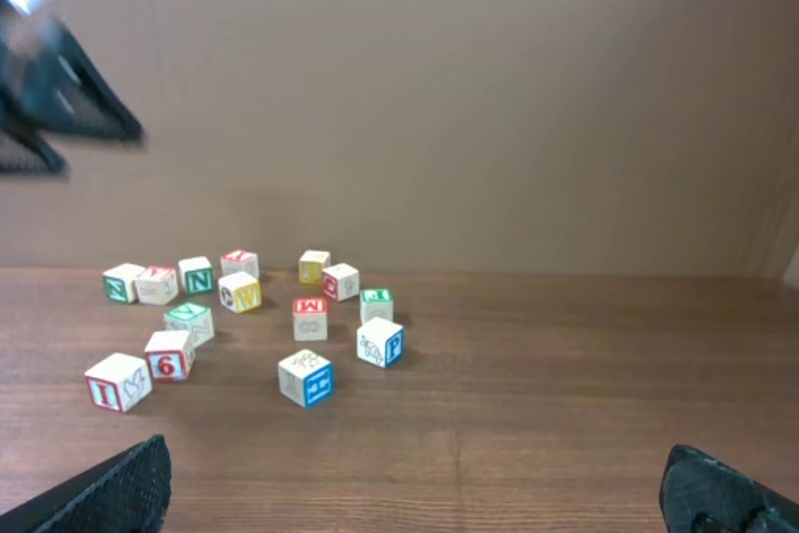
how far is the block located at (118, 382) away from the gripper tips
35 cm
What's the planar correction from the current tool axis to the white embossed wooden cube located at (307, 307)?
11 cm to the left / 15 cm down
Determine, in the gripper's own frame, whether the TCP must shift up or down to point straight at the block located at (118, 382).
down
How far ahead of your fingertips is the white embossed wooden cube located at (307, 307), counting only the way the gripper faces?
36 cm
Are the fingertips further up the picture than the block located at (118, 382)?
no
